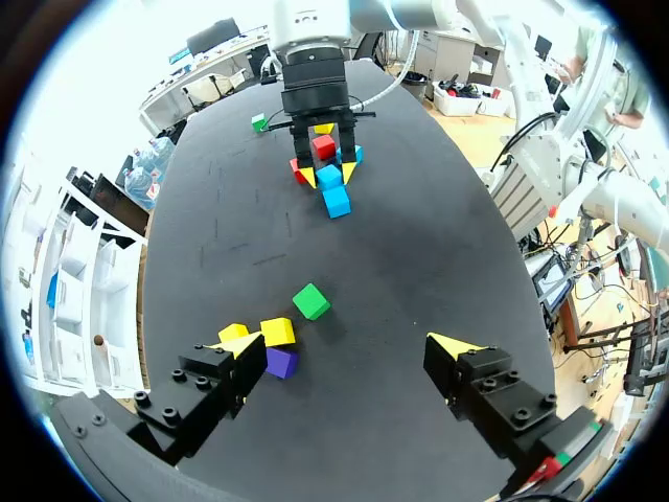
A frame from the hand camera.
- measured depth of pixel (423, 85): 134 cm
- more remote of pixel (421, 121) and pixel (489, 333): pixel (421, 121)
- depth at pixel (238, 387): 7 cm
- pixel (492, 259) camera distance: 27 cm
- pixel (423, 85) to pixel (235, 315) dist: 201 cm
- viewer distance to pixel (424, 279): 27 cm
- pixel (235, 315) distance from viewpoint: 28 cm
- estimated 3D distance, pixel (424, 279) to pixel (492, 259): 11 cm
